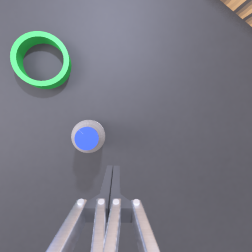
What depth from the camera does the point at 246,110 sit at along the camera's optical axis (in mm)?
364

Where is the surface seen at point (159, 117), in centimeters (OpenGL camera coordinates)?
(7.2, 1.8, -32.8)

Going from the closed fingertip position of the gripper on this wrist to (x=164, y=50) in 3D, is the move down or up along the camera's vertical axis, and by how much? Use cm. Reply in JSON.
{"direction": "up", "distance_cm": 20.9}

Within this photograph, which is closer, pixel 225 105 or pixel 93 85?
pixel 93 85

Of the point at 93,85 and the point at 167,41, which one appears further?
the point at 167,41

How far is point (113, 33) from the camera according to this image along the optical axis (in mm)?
309

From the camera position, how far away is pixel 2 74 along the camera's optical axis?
0.277 m

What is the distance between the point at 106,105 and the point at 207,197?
306 millimetres

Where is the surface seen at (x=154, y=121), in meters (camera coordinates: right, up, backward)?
(0.061, 0.009, -0.326)

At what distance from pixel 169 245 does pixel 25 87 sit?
1.431 ft

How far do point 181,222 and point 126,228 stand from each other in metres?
0.124

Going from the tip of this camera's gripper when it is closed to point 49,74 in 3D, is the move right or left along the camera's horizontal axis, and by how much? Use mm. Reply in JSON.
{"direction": "left", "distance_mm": 130}

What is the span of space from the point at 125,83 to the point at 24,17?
0.715 ft

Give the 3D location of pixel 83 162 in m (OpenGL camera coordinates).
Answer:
(-0.083, -0.071, -0.303)

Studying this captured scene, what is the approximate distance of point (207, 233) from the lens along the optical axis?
1.153ft

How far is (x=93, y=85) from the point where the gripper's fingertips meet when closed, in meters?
0.197

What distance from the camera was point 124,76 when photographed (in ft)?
1.029

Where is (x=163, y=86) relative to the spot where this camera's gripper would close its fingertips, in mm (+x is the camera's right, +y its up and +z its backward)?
(93, 131, -165)

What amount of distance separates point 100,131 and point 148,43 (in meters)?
0.221

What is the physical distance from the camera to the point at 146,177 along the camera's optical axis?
1.066 ft

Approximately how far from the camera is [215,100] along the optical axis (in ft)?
1.147

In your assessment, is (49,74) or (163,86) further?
(163,86)

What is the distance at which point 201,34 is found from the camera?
34.1 centimetres

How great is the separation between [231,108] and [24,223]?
490 millimetres

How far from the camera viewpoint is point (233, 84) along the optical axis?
357 mm
